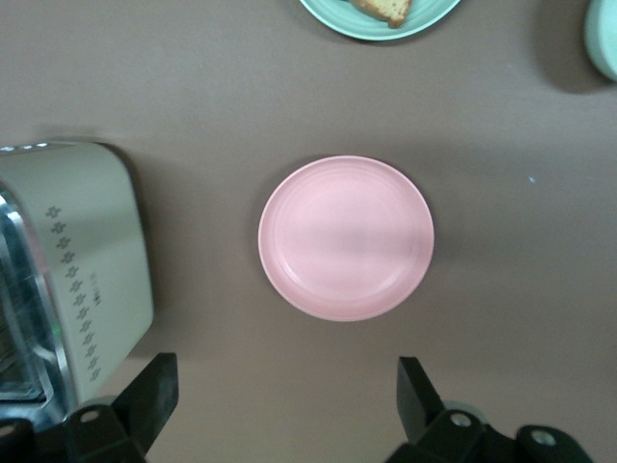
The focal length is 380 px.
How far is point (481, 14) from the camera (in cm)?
36.8
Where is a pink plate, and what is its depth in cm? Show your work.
Location: (345, 227)
Opposite edges: (258, 238), (433, 238)
Span in pixels = 433 − 258 = 175 px
Physical span ≈ 20.0 cm
Depth = focal length × physical span ÷ span in pixels = 380 × 20.0 ÷ 175 = 43.4 cm
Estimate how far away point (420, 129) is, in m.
0.405
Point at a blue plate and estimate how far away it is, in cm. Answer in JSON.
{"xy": [339, 14], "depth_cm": 36.3}
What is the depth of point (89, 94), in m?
0.404
